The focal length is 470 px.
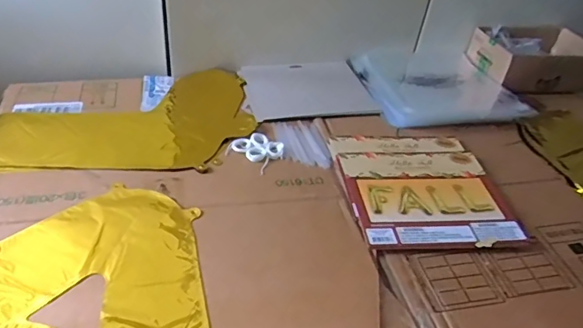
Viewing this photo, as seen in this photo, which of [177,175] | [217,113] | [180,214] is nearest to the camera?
[180,214]

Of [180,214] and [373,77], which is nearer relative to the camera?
[180,214]

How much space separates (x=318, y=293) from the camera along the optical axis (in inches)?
19.27

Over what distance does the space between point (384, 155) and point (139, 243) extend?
14.57 inches

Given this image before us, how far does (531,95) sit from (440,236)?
0.552m

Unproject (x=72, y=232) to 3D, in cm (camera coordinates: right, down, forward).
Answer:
(-24.6, 7.8, 50.5)

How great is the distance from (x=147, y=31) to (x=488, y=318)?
66.4 centimetres

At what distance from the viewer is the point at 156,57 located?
32.20 inches

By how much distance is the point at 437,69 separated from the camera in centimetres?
105.5

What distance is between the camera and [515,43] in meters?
1.044

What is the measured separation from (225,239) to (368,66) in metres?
0.515

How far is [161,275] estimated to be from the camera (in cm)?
48.1

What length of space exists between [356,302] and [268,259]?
0.107 metres

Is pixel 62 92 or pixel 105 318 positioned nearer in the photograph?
pixel 105 318

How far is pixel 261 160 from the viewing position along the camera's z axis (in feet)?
2.130

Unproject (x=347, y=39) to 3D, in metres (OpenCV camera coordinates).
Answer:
(0.122, -0.275, 1.045)

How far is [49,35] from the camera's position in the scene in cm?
80.5

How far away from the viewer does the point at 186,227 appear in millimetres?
533

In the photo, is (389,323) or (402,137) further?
(402,137)

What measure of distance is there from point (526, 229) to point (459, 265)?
129 millimetres

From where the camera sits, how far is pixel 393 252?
0.556 meters

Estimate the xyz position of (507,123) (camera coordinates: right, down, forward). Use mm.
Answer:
(374, -71, 842)

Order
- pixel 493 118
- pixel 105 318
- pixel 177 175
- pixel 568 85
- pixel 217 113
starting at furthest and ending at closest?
pixel 568 85
pixel 493 118
pixel 217 113
pixel 177 175
pixel 105 318
